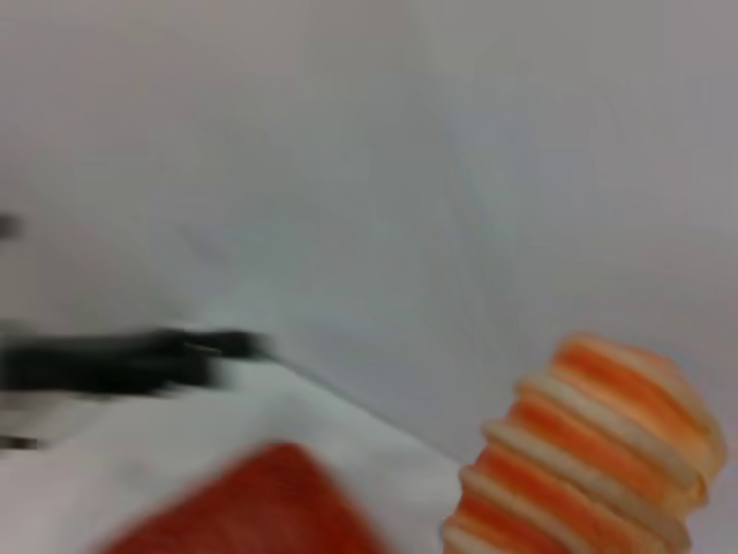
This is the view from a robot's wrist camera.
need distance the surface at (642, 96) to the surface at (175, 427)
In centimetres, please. 57.8
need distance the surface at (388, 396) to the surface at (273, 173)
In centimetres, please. 19.8
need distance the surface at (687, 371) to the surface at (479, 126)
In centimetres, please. 13.0
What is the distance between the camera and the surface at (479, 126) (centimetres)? 28.6
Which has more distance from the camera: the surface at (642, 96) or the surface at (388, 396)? surface at (388, 396)
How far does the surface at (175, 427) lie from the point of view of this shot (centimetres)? 68.7
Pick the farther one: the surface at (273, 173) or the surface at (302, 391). surface at (302, 391)
